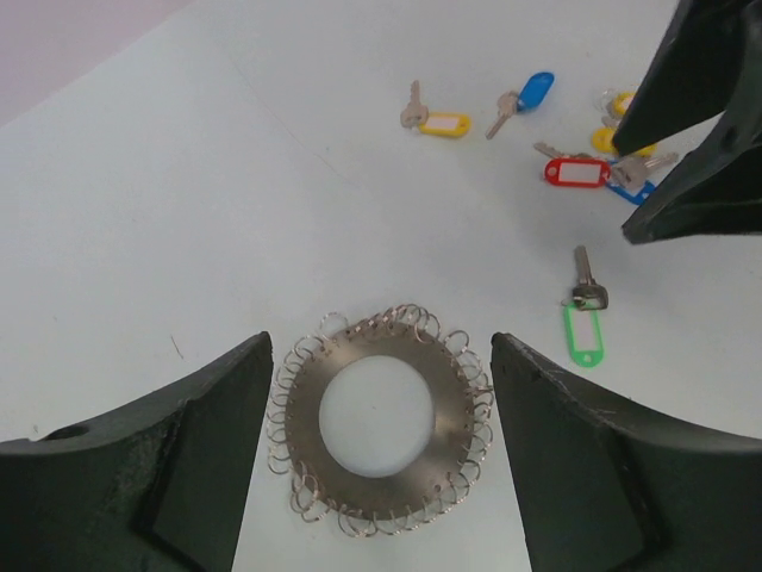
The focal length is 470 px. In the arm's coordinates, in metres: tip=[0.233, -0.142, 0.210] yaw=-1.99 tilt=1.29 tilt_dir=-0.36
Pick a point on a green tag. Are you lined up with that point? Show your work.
Green tag: pixel (584, 330)
Spot straight below the gripper: (441, 421)
Gap right in the picture ≈ 0.104 m
Gap up in the picture ≈ 0.059 m
Picture right, in the arm's axes = (cos(yaw), sin(yaw)) = (cos(-1.99), sin(-1.99)) = (-0.407, -0.913)
Picture up, in the arm's axes = (-sin(yaw), cos(yaw)) = (0.913, -0.407)
Move = gap right * picture right + gap up * picture up = 0.104 * (-0.407, -0.913) + 0.059 * (0.913, -0.407) = (0.012, -0.119) m
Goal = tip + move = (0.233, -0.142) + (0.012, -0.119) = (0.245, -0.261) m
Length of the move = sqrt(0.012^2 + (-0.119)^2) = 0.120 m
Lined up (within 0.02 m)? 0.120 >= 0.02, so no
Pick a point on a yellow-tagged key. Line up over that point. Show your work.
Yellow-tagged key: pixel (441, 124)
Spot straight below the gripper: (441, 421)
Gap right in the picture ≈ 0.014 m
Gap up in the picture ≈ 0.251 m
Picture right, in the arm's axes = (cos(yaw), sin(yaw)) = (cos(-1.99), sin(-1.99)) = (-0.407, -0.913)
Picture up, in the arm's axes = (-sin(yaw), cos(yaw)) = (0.913, -0.407)
Move = gap right * picture right + gap up * picture up = 0.014 * (-0.407, -0.913) + 0.251 * (0.913, -0.407) = (0.223, -0.115) m
Goal = tip + move = (0.233, -0.142) + (0.223, -0.115) = (0.456, -0.257) m
Length of the move = sqrt(0.223^2 + (-0.115)^2) = 0.251 m
Lined up to begin with (within 0.02 m)? 0.251 >= 0.02, so no
